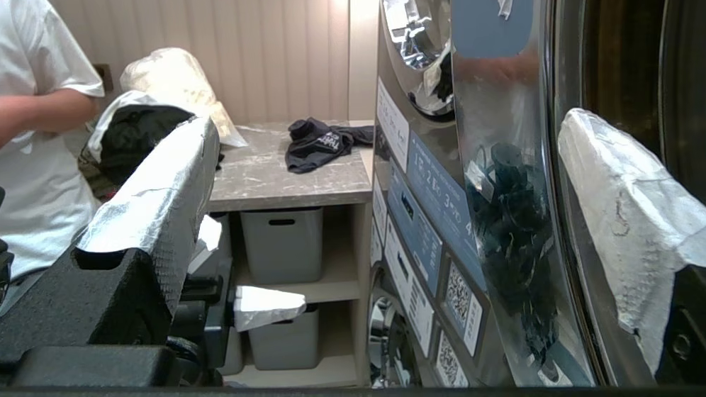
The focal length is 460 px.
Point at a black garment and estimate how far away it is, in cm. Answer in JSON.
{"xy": [143, 122], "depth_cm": 117.5}
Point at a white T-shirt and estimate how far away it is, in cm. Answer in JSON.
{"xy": [27, 64], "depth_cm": 79.6}
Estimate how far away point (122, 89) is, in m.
1.39
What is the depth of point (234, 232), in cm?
143.4
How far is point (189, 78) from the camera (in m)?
1.38
